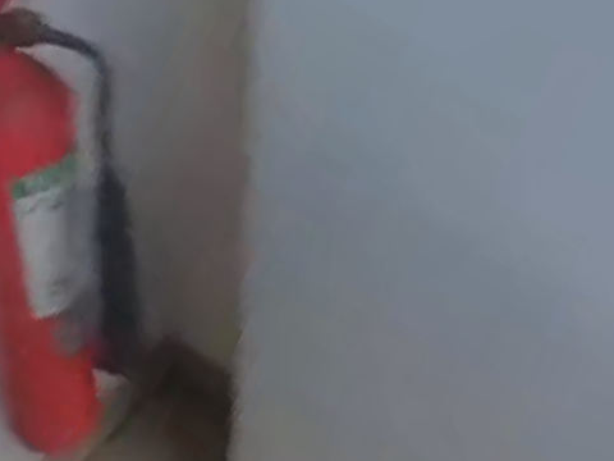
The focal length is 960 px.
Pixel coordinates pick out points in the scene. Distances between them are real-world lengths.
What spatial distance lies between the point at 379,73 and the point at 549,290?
9.53 inches

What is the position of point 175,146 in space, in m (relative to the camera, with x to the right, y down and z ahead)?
(-0.142, -0.091, 1.039)

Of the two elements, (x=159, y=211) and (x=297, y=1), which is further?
(x=159, y=211)

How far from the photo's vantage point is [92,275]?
871 millimetres

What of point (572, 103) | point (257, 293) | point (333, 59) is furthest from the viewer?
point (257, 293)

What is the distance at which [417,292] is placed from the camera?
2.908ft

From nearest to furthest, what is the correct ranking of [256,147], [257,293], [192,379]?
1. [256,147]
2. [257,293]
3. [192,379]

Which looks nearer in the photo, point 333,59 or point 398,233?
point 333,59

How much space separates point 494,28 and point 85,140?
0.322 m

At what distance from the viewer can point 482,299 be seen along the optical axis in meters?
0.864

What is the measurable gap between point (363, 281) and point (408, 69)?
250mm

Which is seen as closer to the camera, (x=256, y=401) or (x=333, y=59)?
(x=333, y=59)

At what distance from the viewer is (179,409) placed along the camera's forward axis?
1.379m

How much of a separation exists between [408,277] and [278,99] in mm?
207

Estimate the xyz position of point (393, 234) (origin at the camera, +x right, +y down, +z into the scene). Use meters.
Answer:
(0.075, 0.004, 0.858)

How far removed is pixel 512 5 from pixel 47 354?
2.008 ft

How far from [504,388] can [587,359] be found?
89mm

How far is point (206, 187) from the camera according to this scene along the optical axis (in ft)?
3.586

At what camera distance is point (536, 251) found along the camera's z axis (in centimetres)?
80.4

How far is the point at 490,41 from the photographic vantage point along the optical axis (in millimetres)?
655

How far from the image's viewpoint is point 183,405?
4.527 ft

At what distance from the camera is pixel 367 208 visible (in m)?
0.846

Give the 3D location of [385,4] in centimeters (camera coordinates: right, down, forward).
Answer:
(5.4, -15.7, 67.3)
